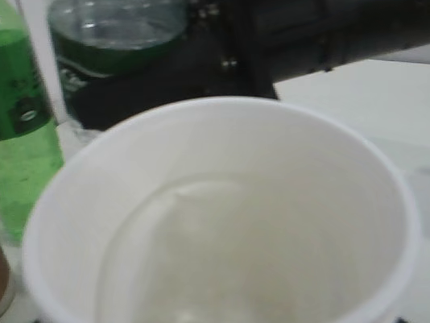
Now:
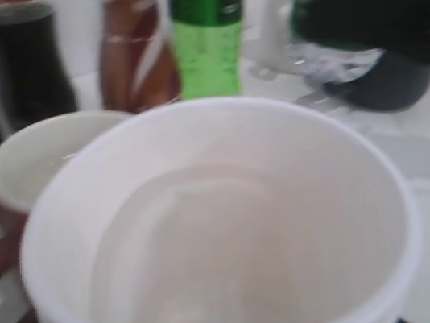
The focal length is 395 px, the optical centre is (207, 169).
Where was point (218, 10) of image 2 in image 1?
[17, 119]
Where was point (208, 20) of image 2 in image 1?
[9, 132]
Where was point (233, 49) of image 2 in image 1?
[50, 151]
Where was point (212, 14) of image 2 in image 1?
[10, 125]
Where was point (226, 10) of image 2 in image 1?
[25, 117]
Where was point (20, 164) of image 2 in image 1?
out of view
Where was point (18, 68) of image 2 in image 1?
out of view
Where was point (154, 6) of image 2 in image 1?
out of view
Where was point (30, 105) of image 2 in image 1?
out of view
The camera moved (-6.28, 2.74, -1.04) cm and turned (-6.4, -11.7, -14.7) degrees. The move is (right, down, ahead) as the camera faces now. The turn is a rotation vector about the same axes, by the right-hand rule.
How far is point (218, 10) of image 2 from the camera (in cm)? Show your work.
Same point in image 1: (17, 119)
Lens distortion: small
With the camera's turn undone = (17, 119) rotated by (6.4, 11.7, 14.7) degrees = (127, 44)
Parallax in x = 127 - 218 = -91 px
Pixels from centre = 127 - 207 = -80 px
Depth = (focal length * move right - pixels from centre * move ahead) / parallax = (395 * (-6.28) - (-80) * (-1.04)) / (-91) = (-2480.6 - 83.2) / (-91) = -2563.8 / (-91) = 28.2 cm
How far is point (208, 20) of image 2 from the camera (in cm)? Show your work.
Same point in image 1: (9, 132)
Lens distortion: small
With the camera's turn undone = (9, 132) rotated by (6.4, 11.7, 14.7) degrees = (118, 55)
Parallax in x = 118 - 208 = -90 px
Pixels from centre = 118 - 207 = -89 px
Depth = (focal length * move right - pixels from centre * move ahead) / parallax = (395 * (-6.28) - (-89) * (-1.04)) / (-90) = (-2480.6 - 92.56) / (-90) = -2573.16 / (-90) = 28.6 cm
